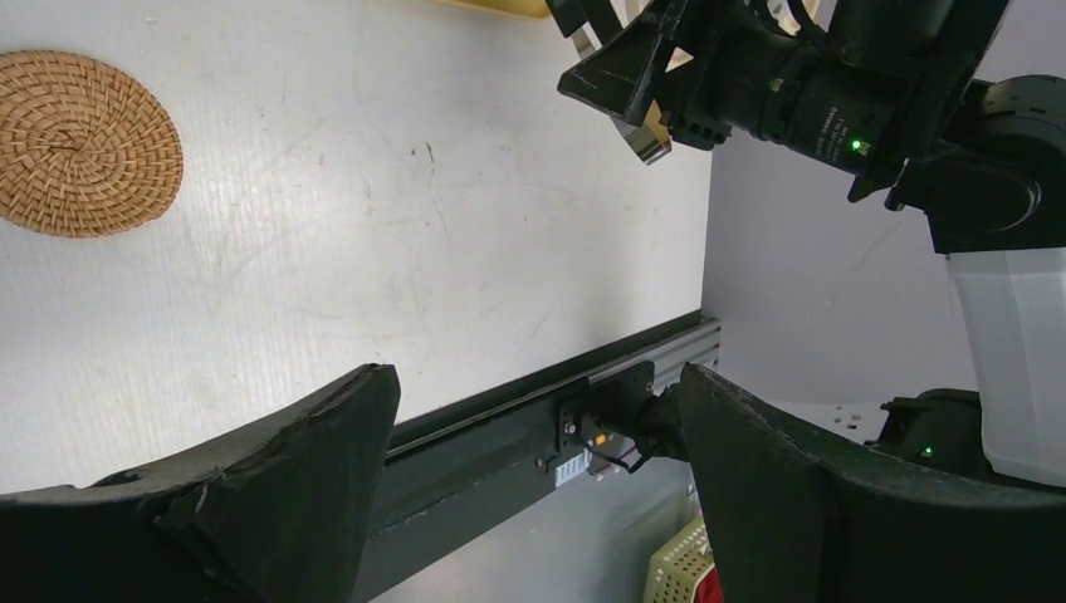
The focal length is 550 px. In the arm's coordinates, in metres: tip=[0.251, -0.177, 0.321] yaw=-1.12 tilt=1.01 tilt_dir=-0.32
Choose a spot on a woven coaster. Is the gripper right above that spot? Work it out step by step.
Woven coaster: pixel (91, 145)
Spot straight below the gripper: (194, 266)
Gap right in the picture ~ -0.044 m
Gap up in the picture ~ 0.074 m
Picture right, in the arm's axes = (cos(yaw), sin(yaw)) = (cos(-1.12), sin(-1.12)) = (0.436, -0.900)
Picture up, in the arm's axes = (-sin(yaw), cos(yaw)) = (0.900, 0.436)
Move = gap right * picture right + gap up * picture up = -0.044 * (0.436, -0.900) + 0.074 * (0.900, 0.436) = (0.047, 0.072) m
New position = tip + move = (0.251, -0.177) + (0.047, 0.072) = (0.298, -0.105) m
Distance to move = sqrt(0.047**2 + 0.072**2) = 0.086 m
Lined up (within 0.02 m)? 0.086 >= 0.02, so no
